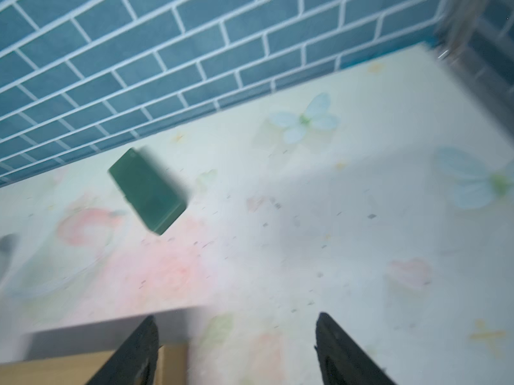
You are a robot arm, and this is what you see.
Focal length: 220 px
Measured left/right from the fingertips, the box located at (53, 366) sits 20.3 centimetres to the left.
Measured left/right from the fingertips, the dark green flat block located at (148, 192) sits 14.4 centimetres to the left.
Along the tool axis, the dark green flat block located at (148, 192) sits beyond the tool tip by 28.4 centimetres.
The forward offset of the box located at (53, 366) from the gripper's fingertips along the gripper's axis is 8.1 centimetres.
